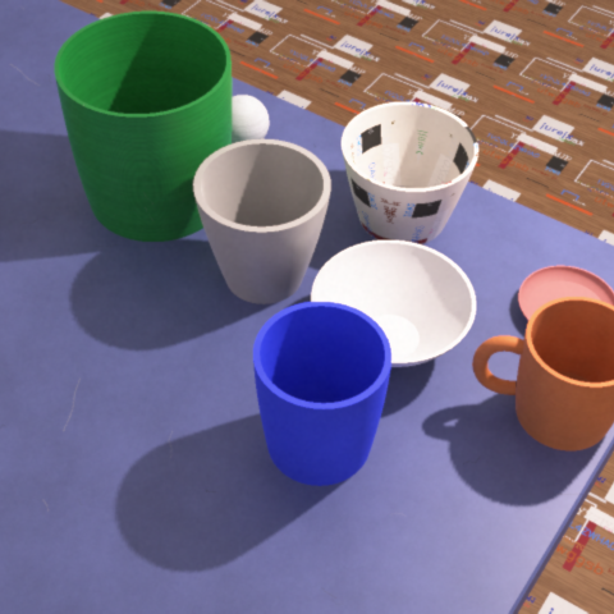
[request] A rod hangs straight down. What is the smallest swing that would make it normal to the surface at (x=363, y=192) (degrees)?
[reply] 78
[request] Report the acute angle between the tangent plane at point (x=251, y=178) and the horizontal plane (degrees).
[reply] 80
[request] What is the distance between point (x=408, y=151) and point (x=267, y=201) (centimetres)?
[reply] 12.9
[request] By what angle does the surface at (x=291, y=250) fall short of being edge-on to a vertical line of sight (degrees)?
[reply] 10
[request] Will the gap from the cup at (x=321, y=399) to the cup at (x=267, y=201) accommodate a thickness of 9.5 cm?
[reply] nope
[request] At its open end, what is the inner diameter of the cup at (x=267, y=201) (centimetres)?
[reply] 8.3
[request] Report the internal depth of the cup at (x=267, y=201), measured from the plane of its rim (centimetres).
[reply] 8.9
